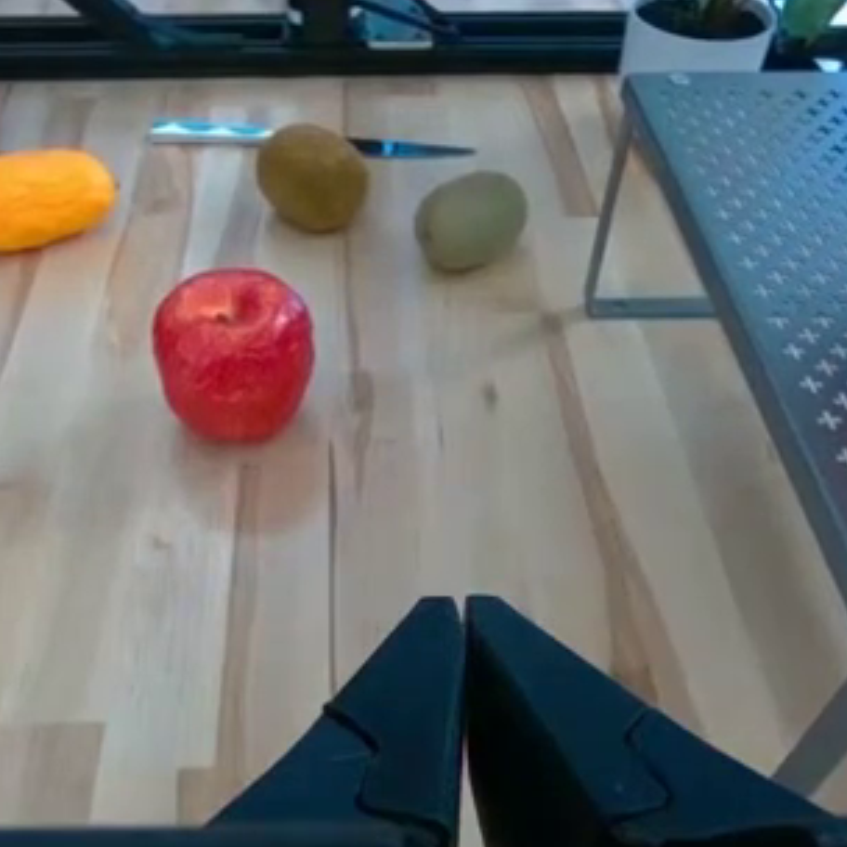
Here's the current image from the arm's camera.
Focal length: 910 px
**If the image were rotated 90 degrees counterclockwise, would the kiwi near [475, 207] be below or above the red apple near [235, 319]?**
Above.

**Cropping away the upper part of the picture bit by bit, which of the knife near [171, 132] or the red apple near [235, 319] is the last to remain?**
The red apple.

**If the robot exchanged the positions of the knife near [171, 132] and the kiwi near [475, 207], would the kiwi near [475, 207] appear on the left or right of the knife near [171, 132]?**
Left.

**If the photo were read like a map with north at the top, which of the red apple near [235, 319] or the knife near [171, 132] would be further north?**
The knife.

